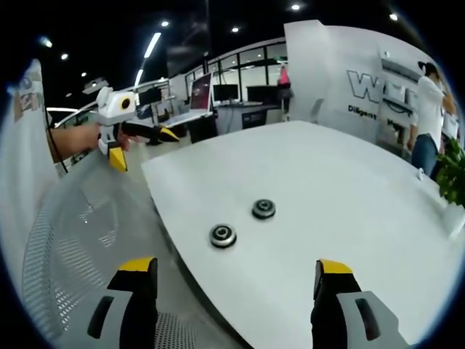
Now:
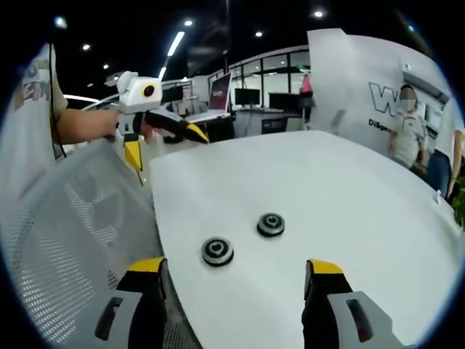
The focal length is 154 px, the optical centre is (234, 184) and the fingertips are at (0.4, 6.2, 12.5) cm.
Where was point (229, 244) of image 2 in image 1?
[232, 229]
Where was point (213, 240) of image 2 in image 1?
[218, 226]
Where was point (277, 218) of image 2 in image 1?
[268, 203]
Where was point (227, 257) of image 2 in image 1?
[232, 239]
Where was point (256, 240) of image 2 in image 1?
[252, 222]
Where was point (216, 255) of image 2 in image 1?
[222, 238]
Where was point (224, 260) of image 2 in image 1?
[229, 242]
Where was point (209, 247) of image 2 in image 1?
[216, 232]
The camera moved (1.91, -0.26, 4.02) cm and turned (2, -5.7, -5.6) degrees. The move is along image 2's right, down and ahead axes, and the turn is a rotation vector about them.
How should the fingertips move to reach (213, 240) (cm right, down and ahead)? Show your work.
Same point in image 1: (218, 226)
Lens distortion: small
Without the rotation = (218, 226) rotated by (-2, 5.7, 5.6) degrees = (229, 230)
Disparity in x = 229 − 213 = 16 px
Pixels from centre = 229 − 234 = -5 px
Depth = (focal length × move right − pixels from centre × move ahead) / disparity = (154 × 1.91 − (-5) × 4.02) / 16 = (294.14 − (-20.1)) / 16 = 314.24 / 16 = 19.6 cm
Right of the camera ≈ -2.9 cm
Down from the camera ≈ 7.4 cm
From the fingertips = (right, down, depth) − fingertips = (-2.9, 7.4, 19.6) − (0.4, 6.2, 12.5) = (-3.3, 1.2, 7.1) cm
Between the fingers? no
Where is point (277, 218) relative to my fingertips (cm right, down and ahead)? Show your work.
Same point in image 1: (268, 203)
Lens distortion: small
Without the rotation = (268, 203) rotated by (-2, 5.7, 5.6) degrees = (282, 213)
Disparity in x = 282 − 277 = 5 px, too small to triangulate
Depth ≈ 23.2 cm
Right of the camera ≈ 6.7 cm
Down from the camera ≈ 5.3 cm
From the fingertips = (right, down, depth) − fingertips = (6.7, 5.3, 23.2) − (0.4, 6.2, 12.5) = (6.3, -0.9, 10.7) cm
Between the fingers? no
